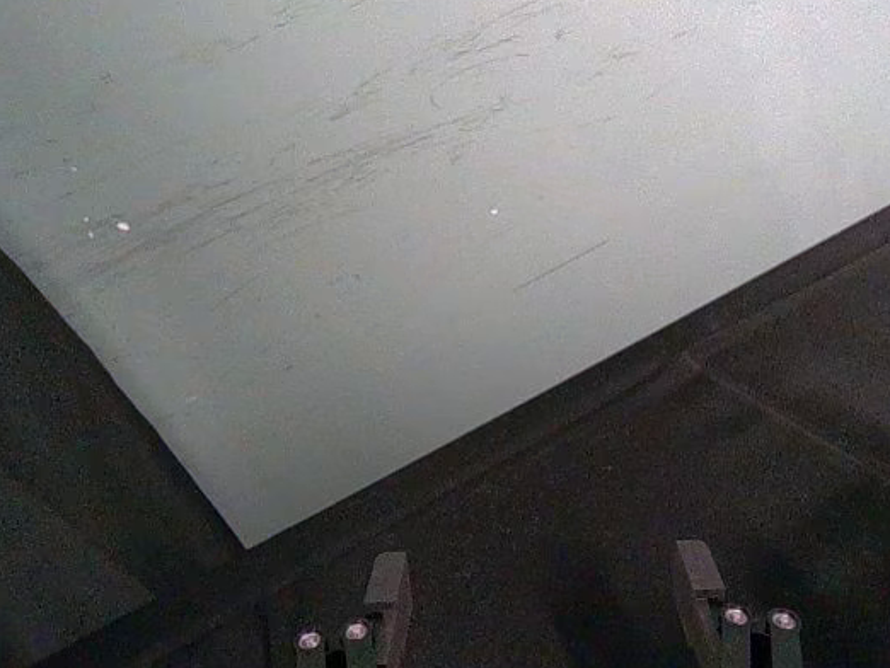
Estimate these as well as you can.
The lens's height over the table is 0.276 m.
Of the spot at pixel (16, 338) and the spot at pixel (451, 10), the spot at pixel (16, 338) is lower.
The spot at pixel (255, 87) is 0.173 m above the table.
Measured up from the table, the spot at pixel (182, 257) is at 0.061 m.
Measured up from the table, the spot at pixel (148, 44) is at 0.233 m.
